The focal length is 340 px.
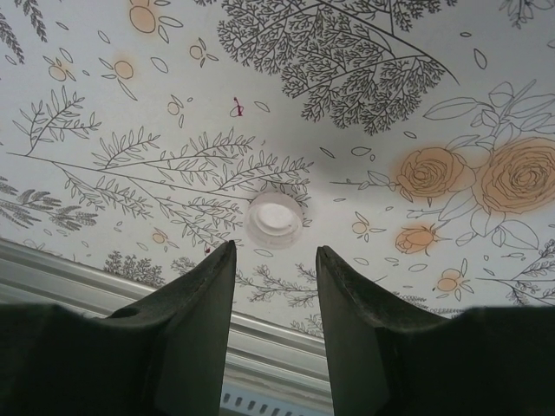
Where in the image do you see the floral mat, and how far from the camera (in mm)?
(408, 78), 138 mm

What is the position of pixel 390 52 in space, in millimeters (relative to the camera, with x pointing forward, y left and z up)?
(133, -44, 61)

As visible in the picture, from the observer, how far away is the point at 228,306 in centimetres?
12.2

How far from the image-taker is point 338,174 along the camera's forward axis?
0.166 metres

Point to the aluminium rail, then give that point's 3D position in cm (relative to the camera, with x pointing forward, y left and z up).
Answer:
(78, 264), at (23.2, 13.8, -4.0)

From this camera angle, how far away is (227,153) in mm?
168

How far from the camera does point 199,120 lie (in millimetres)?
161

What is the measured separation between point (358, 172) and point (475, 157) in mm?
52

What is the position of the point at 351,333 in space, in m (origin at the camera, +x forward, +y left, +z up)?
(0.072, -0.015, -0.027)

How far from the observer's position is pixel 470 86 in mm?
136

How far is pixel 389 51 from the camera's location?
0.437 feet

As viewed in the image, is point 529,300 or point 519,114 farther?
point 529,300

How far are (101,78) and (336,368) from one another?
6.14 inches

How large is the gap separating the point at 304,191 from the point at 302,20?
0.254 feet

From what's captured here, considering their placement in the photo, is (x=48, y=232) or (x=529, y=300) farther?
(x=48, y=232)

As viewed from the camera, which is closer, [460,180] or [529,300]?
[460,180]

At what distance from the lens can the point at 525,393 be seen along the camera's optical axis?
1.15 inches

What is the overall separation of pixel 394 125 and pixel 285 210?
68mm

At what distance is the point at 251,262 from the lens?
0.206 m
